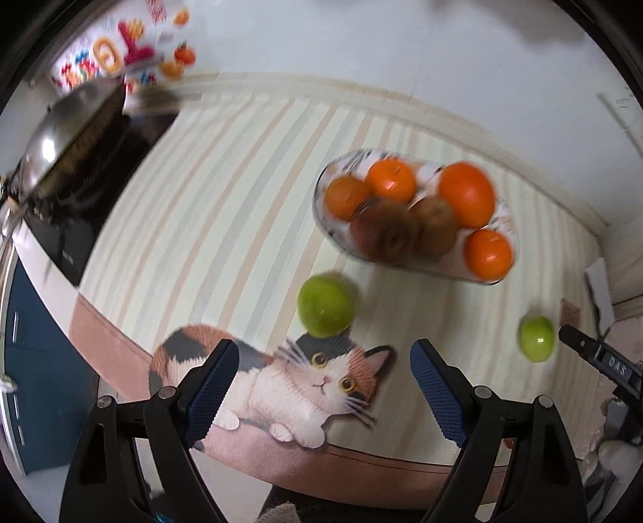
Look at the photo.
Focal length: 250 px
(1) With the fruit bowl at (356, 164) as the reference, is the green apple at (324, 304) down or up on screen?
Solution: Down
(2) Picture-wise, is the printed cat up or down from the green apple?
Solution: Down
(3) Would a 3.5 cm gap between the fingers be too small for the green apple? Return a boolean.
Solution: True
